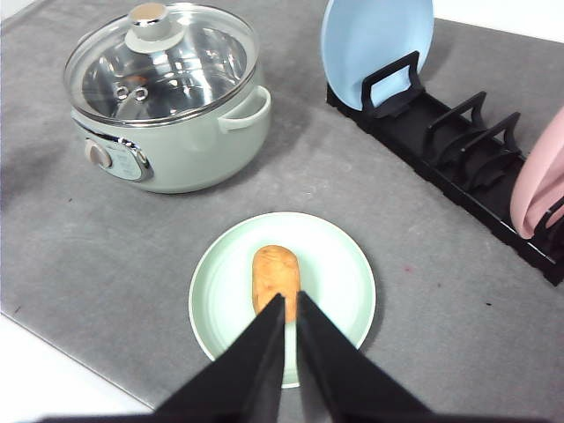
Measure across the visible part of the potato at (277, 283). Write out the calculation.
Actual size ≈ 4.9 cm
Edge pixels: (252, 283), (300, 283)
Size in pixels = 300 - 252 = 48 px
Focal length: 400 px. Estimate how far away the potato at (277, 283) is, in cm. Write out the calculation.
Distance = focal length * actual size / size in pixels = 400 * 4.9 / 48 = 40.8 cm
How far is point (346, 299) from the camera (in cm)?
43.9
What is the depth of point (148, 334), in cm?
43.5
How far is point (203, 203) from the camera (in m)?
0.534
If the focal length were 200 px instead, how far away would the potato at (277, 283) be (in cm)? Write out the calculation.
Distance = focal length * actual size / size in pixels = 200 * 4.9 / 48 = 20.4 cm
